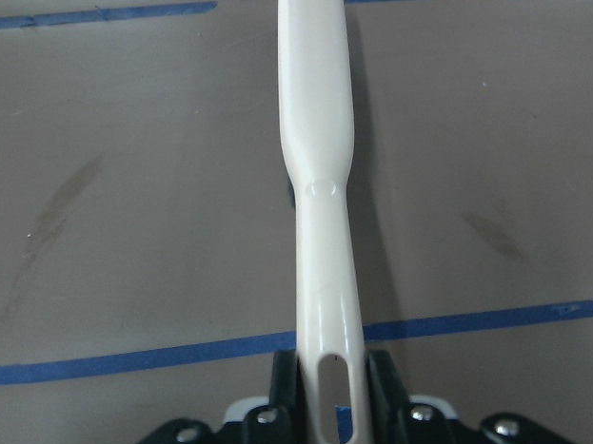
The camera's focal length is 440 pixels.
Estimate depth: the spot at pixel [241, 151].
0.284m
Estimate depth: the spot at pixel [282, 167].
0.281m
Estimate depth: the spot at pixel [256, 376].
0.244m
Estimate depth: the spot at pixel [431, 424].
0.105m
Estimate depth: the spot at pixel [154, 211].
0.271m
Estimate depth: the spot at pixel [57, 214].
0.269m
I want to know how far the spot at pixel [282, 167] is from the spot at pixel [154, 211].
0.083m
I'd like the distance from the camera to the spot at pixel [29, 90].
0.293m
